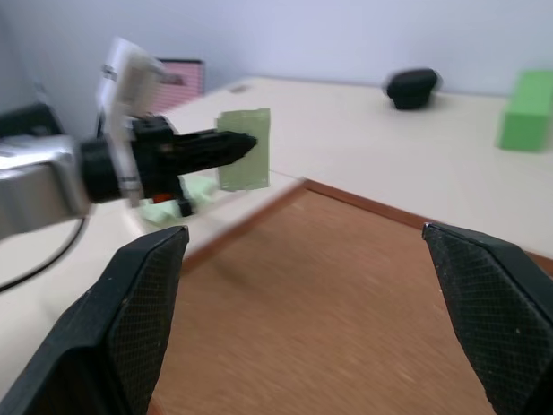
In the real scene, pixel (375, 277) and pixel (306, 304) are separated by 6.0cm, point to point.
Between pixel (211, 350) and pixel (117, 70), the distance is 19.8cm.
Depth-wise, pixel (375, 277) exceeds pixel (117, 70) by 6.2cm.
Between pixel (211, 350) and pixel (114, 268), the object deeper in the scene is pixel (211, 350).
In camera coordinates, pixel (307, 390) has a depth of 21.4cm.
Seen from the camera, pixel (544, 250) lies at a depth of 29.3cm.
distance from pixel (307, 390) to pixel (114, 268) is roughly 18.2cm
